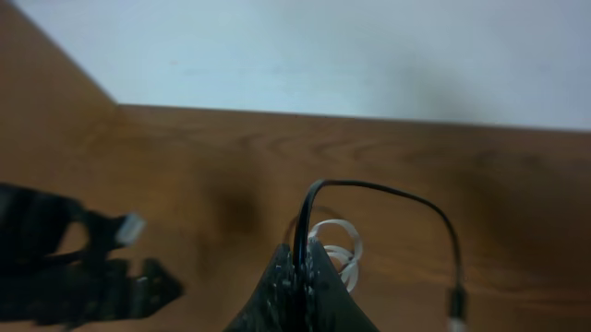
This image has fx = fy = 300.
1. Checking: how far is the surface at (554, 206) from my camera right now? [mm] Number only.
523
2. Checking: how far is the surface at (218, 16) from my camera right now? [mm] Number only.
595
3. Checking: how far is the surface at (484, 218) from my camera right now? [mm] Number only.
540
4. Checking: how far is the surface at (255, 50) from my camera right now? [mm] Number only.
643
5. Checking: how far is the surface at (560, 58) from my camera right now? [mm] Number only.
479
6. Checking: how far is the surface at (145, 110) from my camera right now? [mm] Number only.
950
